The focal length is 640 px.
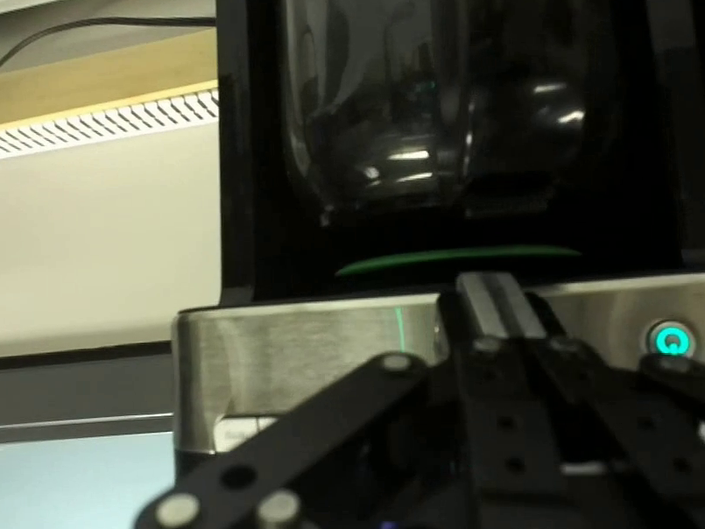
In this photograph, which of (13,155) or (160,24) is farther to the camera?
(13,155)

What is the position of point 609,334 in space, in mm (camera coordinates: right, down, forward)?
(63, 17, 156)

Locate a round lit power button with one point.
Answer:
(673, 342)

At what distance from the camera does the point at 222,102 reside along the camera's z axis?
0.902 ft

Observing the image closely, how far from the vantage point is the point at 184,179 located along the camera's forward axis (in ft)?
1.961

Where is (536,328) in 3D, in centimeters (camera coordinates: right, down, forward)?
(4.0, 1.4, 14.0)

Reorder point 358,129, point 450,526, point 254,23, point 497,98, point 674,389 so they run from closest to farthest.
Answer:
point 450,526 → point 674,389 → point 497,98 → point 358,129 → point 254,23

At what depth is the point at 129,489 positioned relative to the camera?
60.7cm

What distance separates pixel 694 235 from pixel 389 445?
0.121 m

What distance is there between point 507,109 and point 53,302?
54.5cm

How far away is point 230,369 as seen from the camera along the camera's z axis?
18.5 centimetres

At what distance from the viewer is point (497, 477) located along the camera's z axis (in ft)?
0.283

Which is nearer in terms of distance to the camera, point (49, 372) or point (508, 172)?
point (508, 172)

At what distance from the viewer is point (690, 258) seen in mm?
183

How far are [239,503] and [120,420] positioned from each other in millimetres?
527

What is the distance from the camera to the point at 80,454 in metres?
0.623

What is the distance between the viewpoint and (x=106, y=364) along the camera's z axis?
0.581m

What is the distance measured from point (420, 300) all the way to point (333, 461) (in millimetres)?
75
